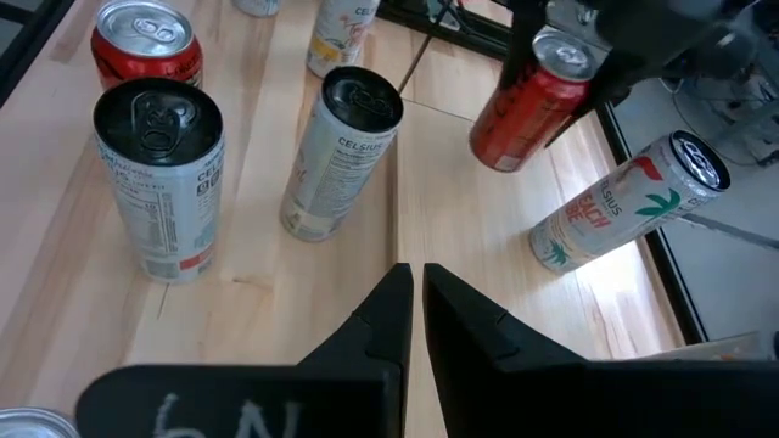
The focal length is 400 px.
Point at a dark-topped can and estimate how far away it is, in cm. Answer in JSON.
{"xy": [674, 177], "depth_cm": 27.4}
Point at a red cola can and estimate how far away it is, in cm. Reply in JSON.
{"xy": [144, 41], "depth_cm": 24.5}
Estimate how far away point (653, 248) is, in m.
0.538
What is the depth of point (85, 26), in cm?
37.8
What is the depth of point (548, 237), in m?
0.372
